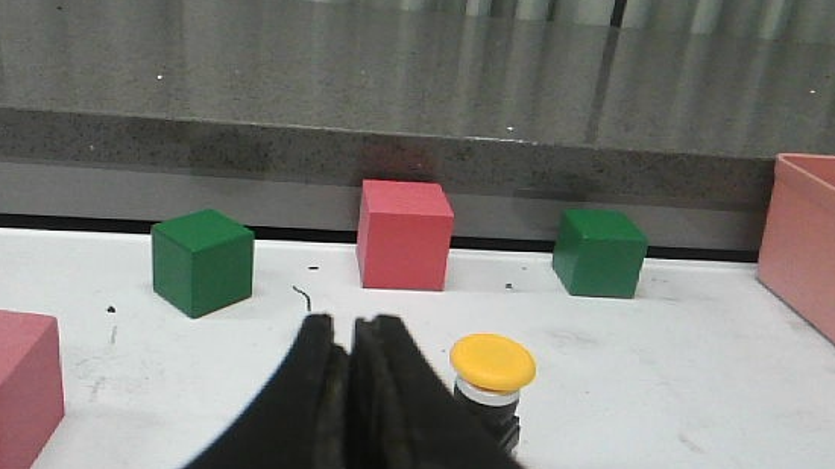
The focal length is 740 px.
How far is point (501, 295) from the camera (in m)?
0.54
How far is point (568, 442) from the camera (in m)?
0.40
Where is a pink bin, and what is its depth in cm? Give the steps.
Position in the image: (803, 248)
Opposite edges: (802, 155), (802, 314)
Apparent size = 314 - 155 = 159 px
Physical size: about 12.2 cm
Depth = focal length * physical size / apparent size = 740 * 12.2 / 159 = 56.8 cm
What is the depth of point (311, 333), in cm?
11.4
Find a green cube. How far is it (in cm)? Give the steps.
Position in the image: (199, 249)
Opposite edges: (202, 211), (202, 314)
Apparent size = 314 - 211 = 103 px
Physical size: about 7.0 cm
Depth = focal length * physical size / apparent size = 740 * 7.0 / 103 = 50.3 cm
